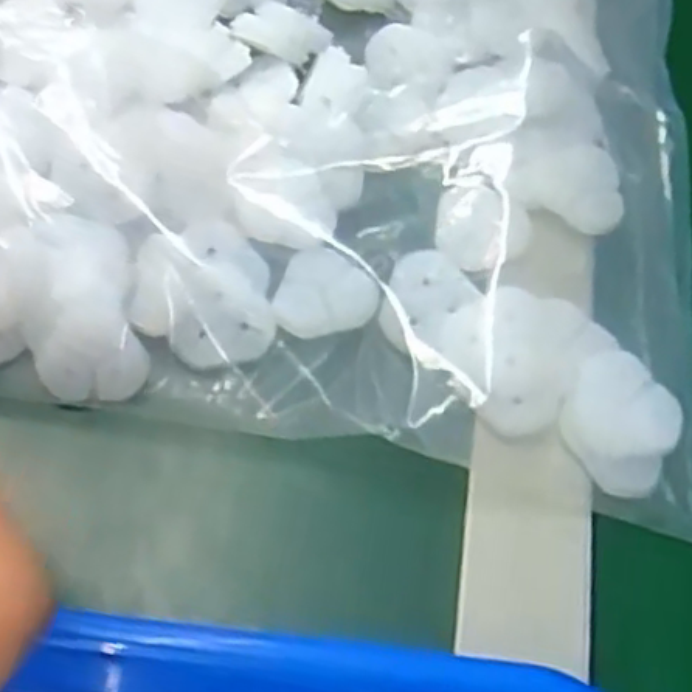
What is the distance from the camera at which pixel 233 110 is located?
332 millimetres

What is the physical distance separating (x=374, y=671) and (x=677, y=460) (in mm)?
129

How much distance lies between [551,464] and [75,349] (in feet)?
0.539

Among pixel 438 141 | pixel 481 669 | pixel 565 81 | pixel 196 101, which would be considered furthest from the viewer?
pixel 565 81

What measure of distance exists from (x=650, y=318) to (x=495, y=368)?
0.069m

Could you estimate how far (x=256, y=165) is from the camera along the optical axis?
1.045ft

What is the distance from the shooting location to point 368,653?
26.2cm

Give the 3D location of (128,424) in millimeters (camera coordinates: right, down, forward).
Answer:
(-76, 26, 312)

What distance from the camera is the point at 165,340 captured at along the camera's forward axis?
1.029 ft

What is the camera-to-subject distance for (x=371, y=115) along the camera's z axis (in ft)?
1.077

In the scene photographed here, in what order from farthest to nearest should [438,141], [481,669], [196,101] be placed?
[196,101]
[438,141]
[481,669]

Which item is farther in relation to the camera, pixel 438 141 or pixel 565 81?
pixel 565 81

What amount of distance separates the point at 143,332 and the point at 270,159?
0.251 feet

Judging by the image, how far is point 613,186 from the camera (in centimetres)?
36.0

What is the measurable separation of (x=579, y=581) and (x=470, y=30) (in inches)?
8.67

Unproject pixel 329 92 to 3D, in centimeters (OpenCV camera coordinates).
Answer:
(-0.7, -10.1, 35.3)

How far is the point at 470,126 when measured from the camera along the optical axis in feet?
0.991

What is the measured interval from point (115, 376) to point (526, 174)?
0.586ft

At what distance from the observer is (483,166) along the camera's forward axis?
300mm

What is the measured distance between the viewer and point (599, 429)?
12.55 inches

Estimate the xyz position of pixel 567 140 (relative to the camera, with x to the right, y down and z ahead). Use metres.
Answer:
(0.088, -0.084, 0.368)

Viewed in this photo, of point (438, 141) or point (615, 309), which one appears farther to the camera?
point (615, 309)

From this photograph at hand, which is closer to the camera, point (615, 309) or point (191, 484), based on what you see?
point (191, 484)
